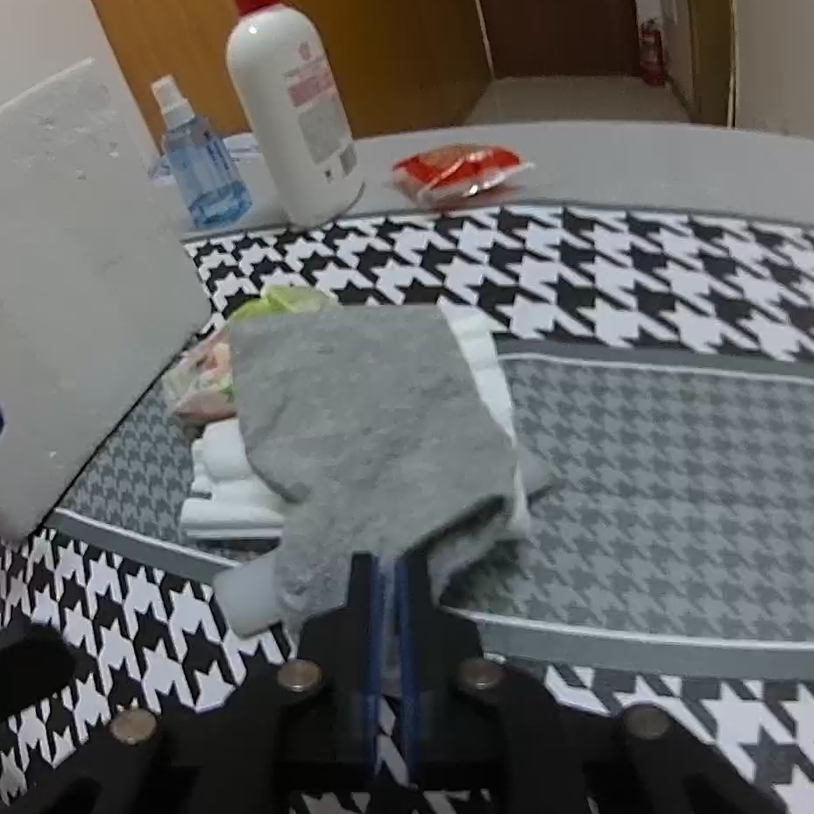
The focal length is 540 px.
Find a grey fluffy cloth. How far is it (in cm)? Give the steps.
Position in the image: (358, 423)
Opposite edges: (265, 482), (507, 433)
Size in pixels = sqrt((507 - 265)^2 + (482 - 433)^2) = 247 px
Physical size ≈ 7.0 cm
Depth = focal length * physical size / size in pixels = 540 * 7.0 / 247 = 15.3 cm
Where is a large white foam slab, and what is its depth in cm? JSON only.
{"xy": [17, 327], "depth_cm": 18.5}
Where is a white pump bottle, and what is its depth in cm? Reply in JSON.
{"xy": [297, 116], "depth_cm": 27.3}
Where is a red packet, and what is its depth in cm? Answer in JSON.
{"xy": [456, 173], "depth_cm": 28.6}
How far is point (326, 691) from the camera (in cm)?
7.7
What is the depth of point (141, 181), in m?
0.223
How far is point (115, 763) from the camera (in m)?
0.056
